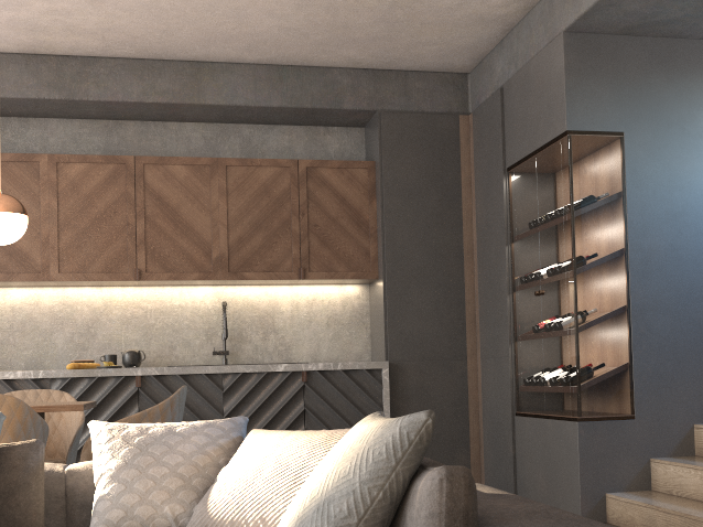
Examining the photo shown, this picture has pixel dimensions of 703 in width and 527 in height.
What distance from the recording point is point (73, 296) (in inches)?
276

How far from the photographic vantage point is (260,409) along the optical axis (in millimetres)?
6592

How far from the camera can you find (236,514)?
2768 millimetres

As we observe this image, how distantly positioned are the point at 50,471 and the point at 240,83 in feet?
14.0

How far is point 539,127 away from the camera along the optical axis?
5876mm

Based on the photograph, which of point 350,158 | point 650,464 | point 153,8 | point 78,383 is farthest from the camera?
point 350,158

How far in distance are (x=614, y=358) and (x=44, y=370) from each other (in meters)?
3.59

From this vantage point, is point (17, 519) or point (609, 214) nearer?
point (17, 519)

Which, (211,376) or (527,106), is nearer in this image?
(527,106)

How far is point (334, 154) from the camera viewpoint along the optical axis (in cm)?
749

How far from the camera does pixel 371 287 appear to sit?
24.0 feet

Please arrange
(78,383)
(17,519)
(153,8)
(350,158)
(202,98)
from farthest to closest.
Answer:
(350,158) → (202,98) → (78,383) → (153,8) → (17,519)

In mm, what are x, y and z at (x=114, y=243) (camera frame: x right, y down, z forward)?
(-1620, -133, 6773)

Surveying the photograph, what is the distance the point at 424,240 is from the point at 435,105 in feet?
3.29

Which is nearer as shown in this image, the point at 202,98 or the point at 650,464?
the point at 650,464

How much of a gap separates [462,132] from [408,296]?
127 centimetres

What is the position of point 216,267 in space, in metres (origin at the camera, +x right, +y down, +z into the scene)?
(-0.94, 0.03, 6.87)

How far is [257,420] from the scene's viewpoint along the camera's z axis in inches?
259

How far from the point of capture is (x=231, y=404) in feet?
21.5

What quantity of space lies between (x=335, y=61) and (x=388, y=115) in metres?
0.53

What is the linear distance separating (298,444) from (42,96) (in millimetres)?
4525

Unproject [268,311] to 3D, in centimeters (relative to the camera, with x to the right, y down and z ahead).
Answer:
(-61, 36, 725)

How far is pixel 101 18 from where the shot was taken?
239 inches
